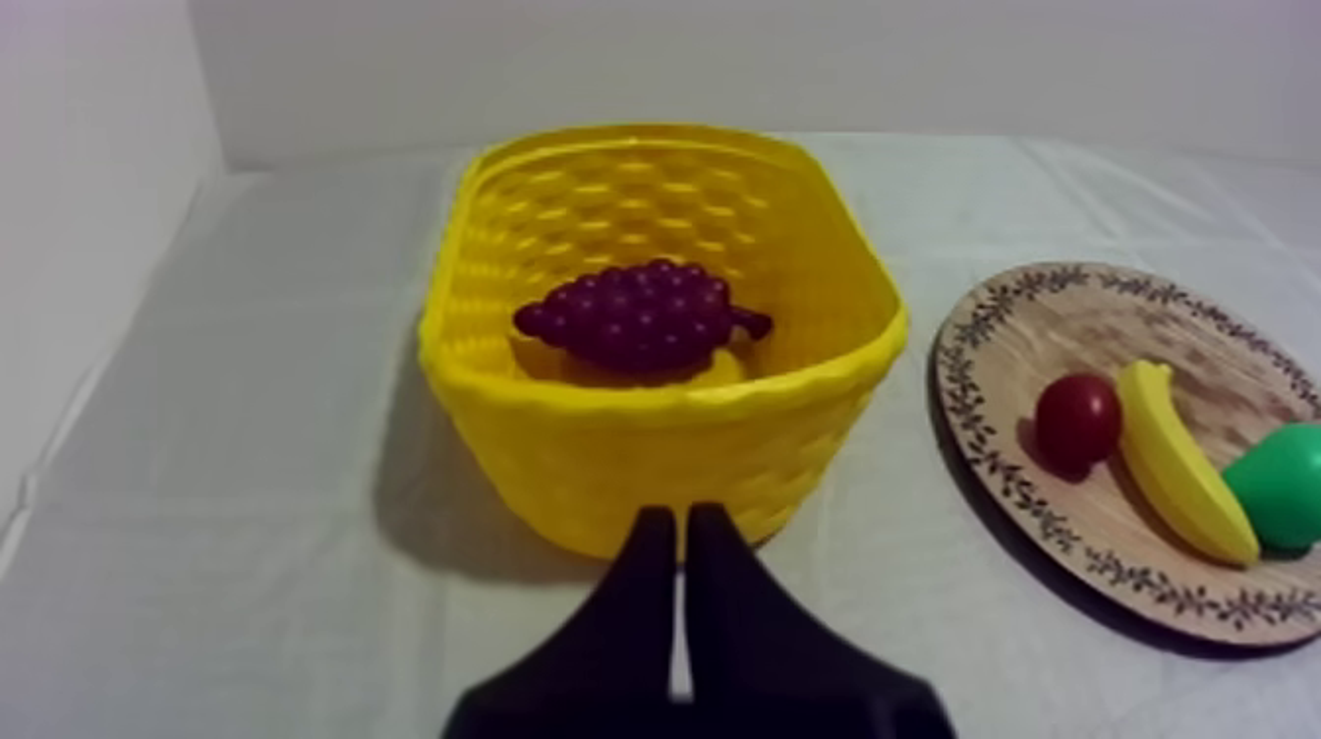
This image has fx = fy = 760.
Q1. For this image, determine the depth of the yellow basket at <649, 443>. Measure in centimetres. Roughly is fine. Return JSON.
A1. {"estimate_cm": 26}

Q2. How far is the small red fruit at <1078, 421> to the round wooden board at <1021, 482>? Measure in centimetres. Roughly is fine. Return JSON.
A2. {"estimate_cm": 4}

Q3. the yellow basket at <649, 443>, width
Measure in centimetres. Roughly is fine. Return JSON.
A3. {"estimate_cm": 18}

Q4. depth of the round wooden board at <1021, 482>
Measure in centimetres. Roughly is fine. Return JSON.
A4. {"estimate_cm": 36}

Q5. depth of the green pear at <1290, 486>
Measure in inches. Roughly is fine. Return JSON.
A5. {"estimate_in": 12}

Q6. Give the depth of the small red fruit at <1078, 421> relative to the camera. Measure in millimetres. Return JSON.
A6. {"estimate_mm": 349}

